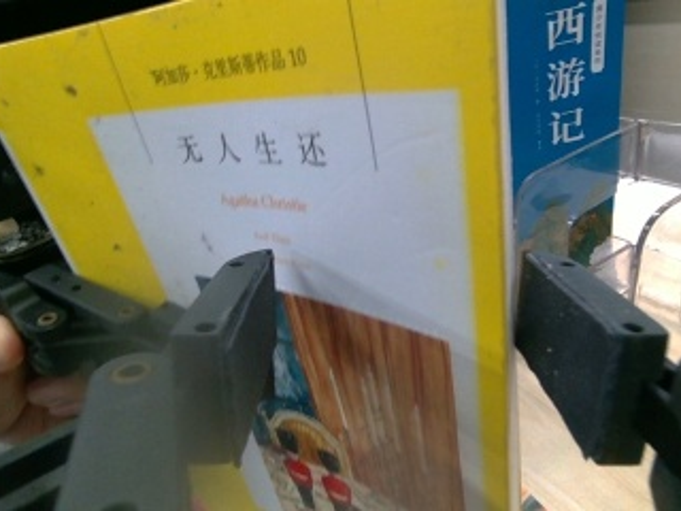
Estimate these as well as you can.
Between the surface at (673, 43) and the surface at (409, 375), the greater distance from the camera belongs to the surface at (673, 43).
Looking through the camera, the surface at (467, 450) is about 11cm away.
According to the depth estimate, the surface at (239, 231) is 11cm from the camera.
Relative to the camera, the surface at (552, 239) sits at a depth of 35cm.
